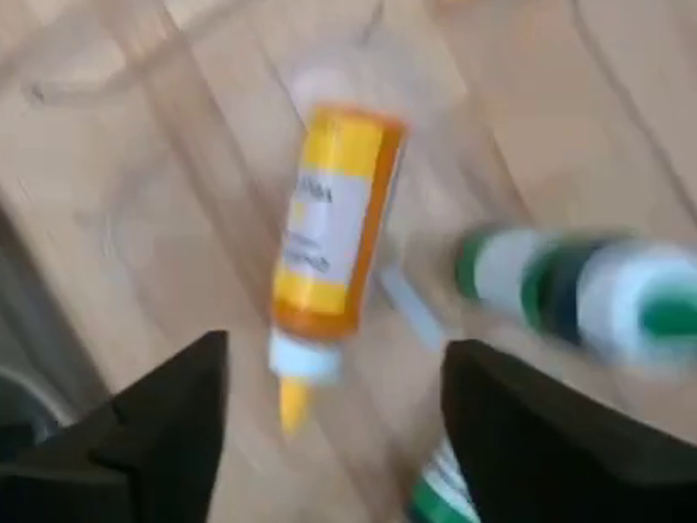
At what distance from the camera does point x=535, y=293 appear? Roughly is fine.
It's about 17 cm away.
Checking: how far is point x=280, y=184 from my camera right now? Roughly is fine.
I'd say 22 cm.
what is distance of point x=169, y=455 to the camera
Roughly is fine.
The depth is 7 cm.
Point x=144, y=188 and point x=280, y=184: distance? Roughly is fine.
Best guess: 6 cm.
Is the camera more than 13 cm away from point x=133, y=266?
yes
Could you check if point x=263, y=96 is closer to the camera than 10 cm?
no
